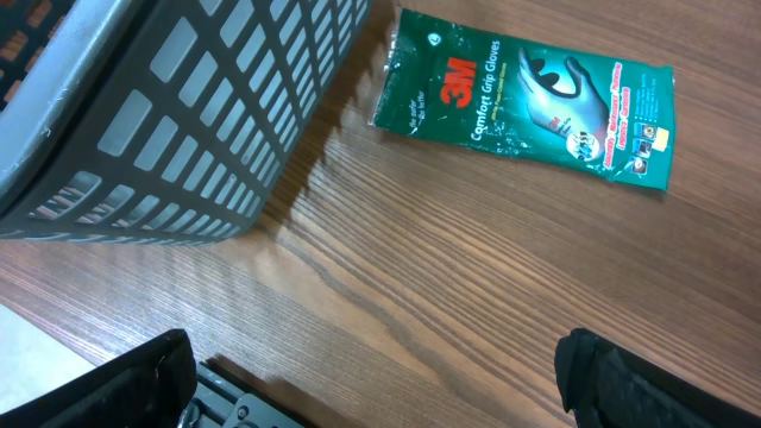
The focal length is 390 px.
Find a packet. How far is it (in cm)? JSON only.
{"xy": [505, 95], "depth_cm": 38.5}
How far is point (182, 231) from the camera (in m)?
0.254
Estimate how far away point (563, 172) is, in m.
0.388
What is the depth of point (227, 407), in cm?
33.0
